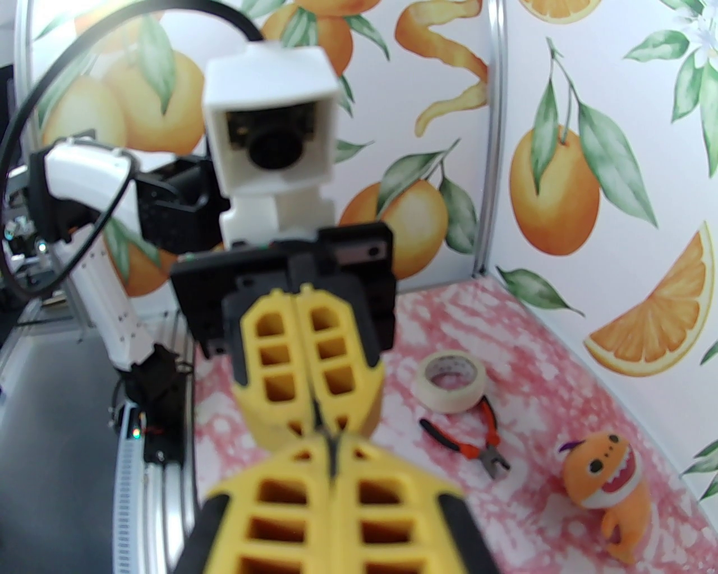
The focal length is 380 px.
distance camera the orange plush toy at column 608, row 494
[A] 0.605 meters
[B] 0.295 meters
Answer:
B
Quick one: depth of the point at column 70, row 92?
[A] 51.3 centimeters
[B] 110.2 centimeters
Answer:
A
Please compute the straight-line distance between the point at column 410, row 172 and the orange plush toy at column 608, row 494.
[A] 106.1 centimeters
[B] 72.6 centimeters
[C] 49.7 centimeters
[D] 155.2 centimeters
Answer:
B
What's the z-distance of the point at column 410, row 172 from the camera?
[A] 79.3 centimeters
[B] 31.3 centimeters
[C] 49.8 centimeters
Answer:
A
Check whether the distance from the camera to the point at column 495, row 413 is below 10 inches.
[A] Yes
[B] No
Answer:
B
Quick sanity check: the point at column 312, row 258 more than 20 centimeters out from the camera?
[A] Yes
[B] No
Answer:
B
